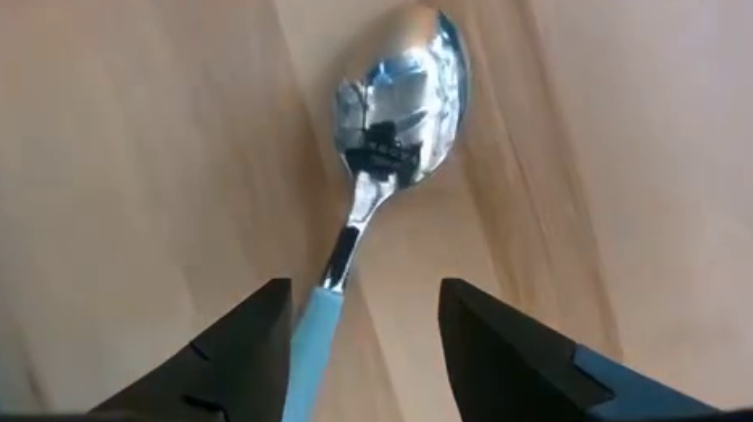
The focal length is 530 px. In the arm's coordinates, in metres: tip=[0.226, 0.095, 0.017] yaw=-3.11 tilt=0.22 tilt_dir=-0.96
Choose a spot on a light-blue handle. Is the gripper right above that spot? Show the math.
Light-blue handle: at (318, 324)
Spot straight below the gripper: (382, 274)
Gap right in the picture ~ -0.015 m
Gap up in the picture ~ -0.012 m
Picture right, in the arm's axes = (cos(yaw), sin(yaw)) = (cos(-3.11), sin(-3.11)) = (-1.000, -0.032)
Picture up, in the arm's axes = (-sin(yaw), cos(yaw)) = (0.032, -1.000)
Move = gap right * picture right + gap up * picture up = -0.015 * (-1.000, -0.032) + (-0.012) * (0.032, -1.000) = (0.015, 0.012) m
Target = tip + move = (0.226, 0.095) + (0.015, 0.012) = (0.241, 0.107) m
Distance to move = sqrt(0.015**2 + 0.012**2) = 0.019 m
Lined up (within 0.02 m)? 0.019 < 0.02, so yes
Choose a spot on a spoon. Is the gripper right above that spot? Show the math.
Spoon: at (400, 99)
Spot straight below the gripper: (382, 274)
Gap right in the picture ~ 0.003 m
Gap up in the picture ~ 0.042 m
Picture right, in the arm's axes = (cos(yaw), sin(yaw)) = (cos(-3.11), sin(-3.11)) = (-1.000, -0.032)
Picture up, in the arm's axes = (-sin(yaw), cos(yaw)) = (0.032, -1.000)
Move = gap right * picture right + gap up * picture up = 0.003 * (-1.000, -0.032) + 0.042 * (0.032, -1.000) = (-0.002, -0.042) m
Target = tip + move = (0.226, 0.095) + (-0.002, -0.042) = (0.224, 0.053) m
Distance to move = sqrt((-0.002)**2 + (-0.042)**2) = 0.042 m
Lined up (within 0.02 m)? 0.042 >= 0.02, so no
